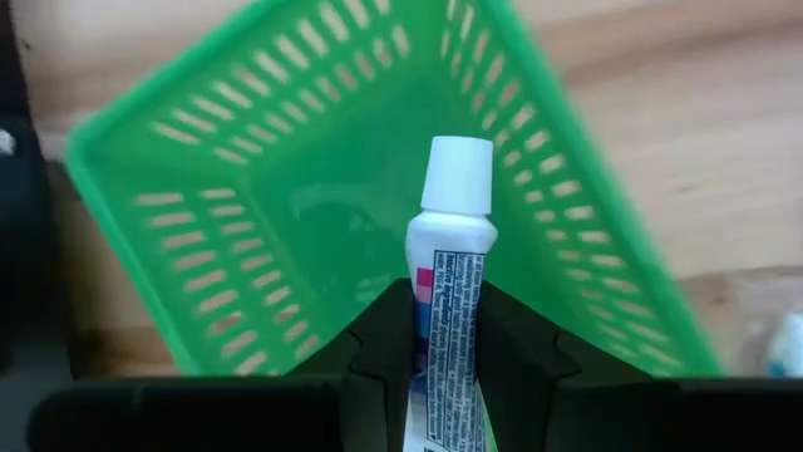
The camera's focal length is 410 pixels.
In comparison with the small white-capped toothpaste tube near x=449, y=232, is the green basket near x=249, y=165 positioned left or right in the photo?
left

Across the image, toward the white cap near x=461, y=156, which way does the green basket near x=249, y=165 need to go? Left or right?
right

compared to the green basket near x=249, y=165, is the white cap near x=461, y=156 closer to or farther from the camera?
closer

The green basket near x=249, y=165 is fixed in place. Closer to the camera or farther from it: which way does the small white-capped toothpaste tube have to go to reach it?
farther

